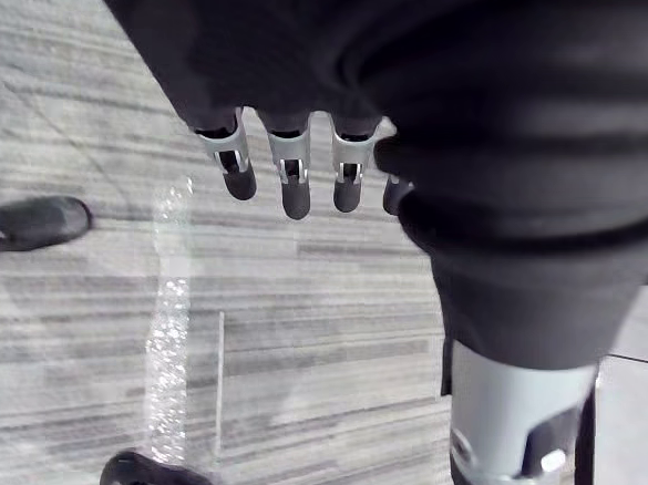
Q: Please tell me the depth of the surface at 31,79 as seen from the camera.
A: 48.8cm
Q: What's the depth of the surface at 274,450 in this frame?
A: 60.8cm
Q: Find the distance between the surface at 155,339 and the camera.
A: 53.7cm
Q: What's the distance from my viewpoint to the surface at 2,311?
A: 46.9cm
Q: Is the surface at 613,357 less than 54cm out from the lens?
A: No
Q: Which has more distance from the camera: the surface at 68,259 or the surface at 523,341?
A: The surface at 68,259
